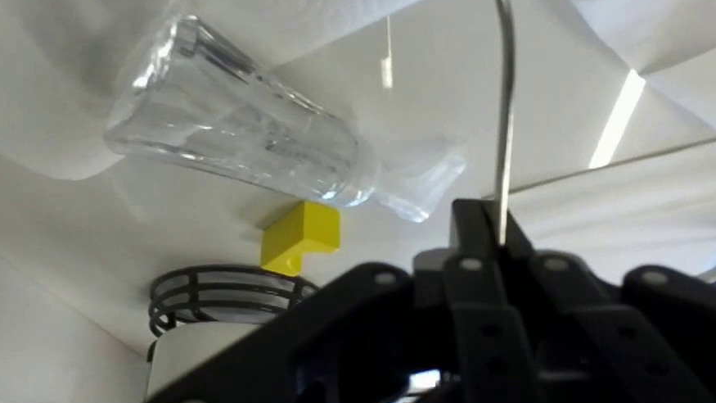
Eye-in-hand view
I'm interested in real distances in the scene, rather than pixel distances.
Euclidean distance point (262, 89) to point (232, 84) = 1.6 cm
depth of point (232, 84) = 27.2 cm
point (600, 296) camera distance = 11.5 cm
